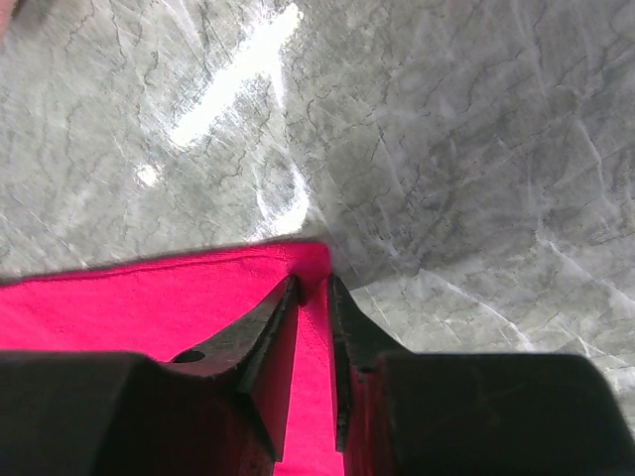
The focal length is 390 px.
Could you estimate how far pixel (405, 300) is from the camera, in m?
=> 0.147
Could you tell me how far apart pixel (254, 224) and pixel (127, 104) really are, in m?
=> 0.055
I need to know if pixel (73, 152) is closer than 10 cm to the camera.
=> Nope
